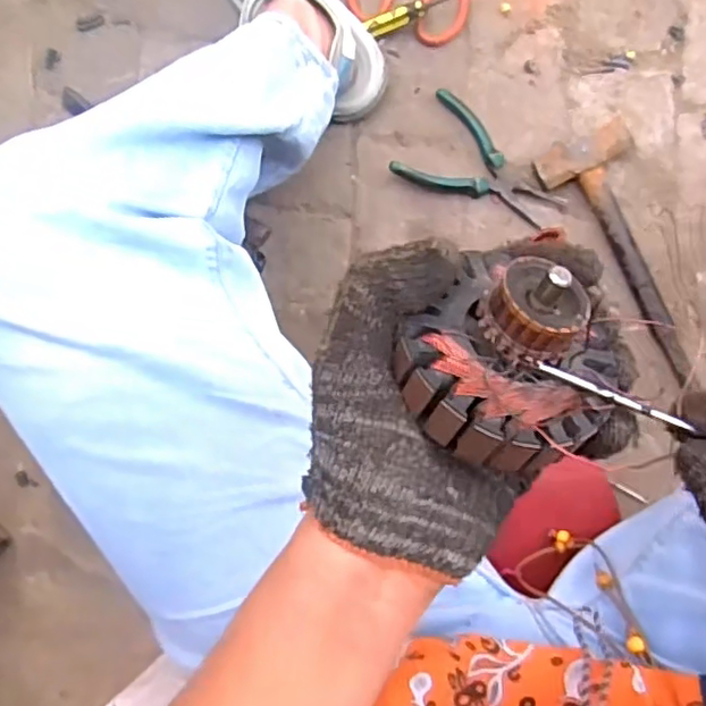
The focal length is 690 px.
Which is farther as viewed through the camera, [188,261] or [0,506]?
[0,506]

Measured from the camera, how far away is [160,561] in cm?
40.3

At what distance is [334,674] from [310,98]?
493 mm

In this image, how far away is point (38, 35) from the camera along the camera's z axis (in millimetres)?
769

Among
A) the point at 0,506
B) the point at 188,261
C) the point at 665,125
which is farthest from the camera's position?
the point at 0,506

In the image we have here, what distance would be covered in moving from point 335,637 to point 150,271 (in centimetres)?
23.2

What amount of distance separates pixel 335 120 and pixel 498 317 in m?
0.585

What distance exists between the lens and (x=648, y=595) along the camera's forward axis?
43.2 centimetres

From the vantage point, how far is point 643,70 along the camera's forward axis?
2.385 feet

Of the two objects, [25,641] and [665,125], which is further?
[25,641]

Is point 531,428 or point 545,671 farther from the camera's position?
point 545,671

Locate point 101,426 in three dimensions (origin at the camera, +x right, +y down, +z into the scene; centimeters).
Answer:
(-13.3, 3.8, 38.0)

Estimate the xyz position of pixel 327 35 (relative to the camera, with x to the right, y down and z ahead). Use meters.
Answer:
(-0.024, -0.303, 0.656)

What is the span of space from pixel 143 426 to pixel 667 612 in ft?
1.079

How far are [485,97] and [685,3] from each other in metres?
0.236

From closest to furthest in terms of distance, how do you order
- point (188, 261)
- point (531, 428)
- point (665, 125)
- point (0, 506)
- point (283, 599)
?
point (531, 428) → point (283, 599) → point (188, 261) → point (665, 125) → point (0, 506)

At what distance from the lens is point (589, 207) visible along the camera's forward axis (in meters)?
0.718

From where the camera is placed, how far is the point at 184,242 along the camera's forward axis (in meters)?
0.407

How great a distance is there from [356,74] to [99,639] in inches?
26.97

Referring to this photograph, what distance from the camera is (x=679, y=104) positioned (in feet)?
2.395

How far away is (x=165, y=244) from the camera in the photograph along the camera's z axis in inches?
15.68

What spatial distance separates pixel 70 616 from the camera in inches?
32.14

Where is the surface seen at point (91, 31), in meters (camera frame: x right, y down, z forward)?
(-0.285, -0.352, 0.766)
